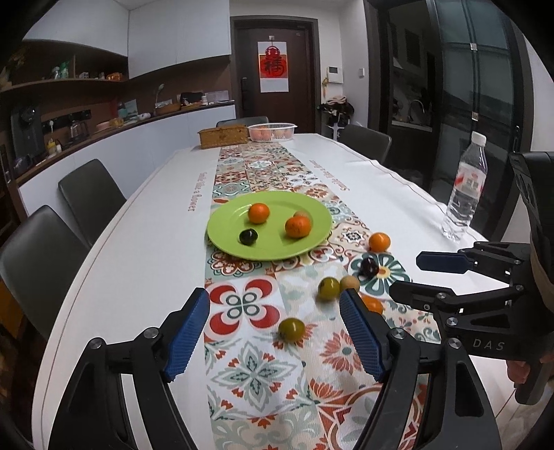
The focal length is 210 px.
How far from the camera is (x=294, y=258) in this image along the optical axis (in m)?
0.313

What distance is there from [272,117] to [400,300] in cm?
253.1

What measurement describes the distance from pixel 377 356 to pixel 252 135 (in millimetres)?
1132

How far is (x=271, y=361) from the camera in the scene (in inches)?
7.42

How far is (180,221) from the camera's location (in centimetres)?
42.1

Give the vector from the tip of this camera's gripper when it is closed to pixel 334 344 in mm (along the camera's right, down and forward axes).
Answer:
(65, 81, 69)

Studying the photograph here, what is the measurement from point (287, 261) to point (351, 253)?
10.3 centimetres

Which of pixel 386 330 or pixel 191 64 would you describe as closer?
pixel 386 330

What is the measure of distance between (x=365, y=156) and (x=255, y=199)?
60.3 cm

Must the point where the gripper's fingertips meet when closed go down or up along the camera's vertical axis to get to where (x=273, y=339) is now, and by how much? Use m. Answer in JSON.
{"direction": "down", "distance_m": 0.077}

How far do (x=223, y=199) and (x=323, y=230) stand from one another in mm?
263

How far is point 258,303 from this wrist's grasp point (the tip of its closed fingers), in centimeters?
13.1

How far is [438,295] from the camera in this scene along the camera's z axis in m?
0.102

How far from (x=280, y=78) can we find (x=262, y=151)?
1817mm

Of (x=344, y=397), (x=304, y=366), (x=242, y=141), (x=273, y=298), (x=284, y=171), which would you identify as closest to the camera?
(x=344, y=397)

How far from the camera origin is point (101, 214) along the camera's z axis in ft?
2.573

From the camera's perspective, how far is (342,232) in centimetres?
36.0

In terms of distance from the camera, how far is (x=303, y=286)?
27.0 cm

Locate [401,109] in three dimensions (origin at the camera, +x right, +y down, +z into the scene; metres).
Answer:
(1.674, -1.662, 2.074)

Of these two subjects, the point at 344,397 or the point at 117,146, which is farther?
the point at 117,146

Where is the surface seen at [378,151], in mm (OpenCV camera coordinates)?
(407, -328, 718)

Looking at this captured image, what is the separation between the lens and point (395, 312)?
22.0 cm

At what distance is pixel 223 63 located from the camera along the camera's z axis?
5.256ft

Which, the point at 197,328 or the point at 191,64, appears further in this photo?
the point at 191,64

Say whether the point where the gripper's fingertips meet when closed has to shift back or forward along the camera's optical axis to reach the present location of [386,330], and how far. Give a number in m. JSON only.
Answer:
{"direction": "back", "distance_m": 0.055}

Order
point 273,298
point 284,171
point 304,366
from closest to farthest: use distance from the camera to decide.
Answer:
point 304,366 < point 273,298 < point 284,171

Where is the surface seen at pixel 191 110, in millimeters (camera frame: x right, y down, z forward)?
(-779, -1171, 1637)
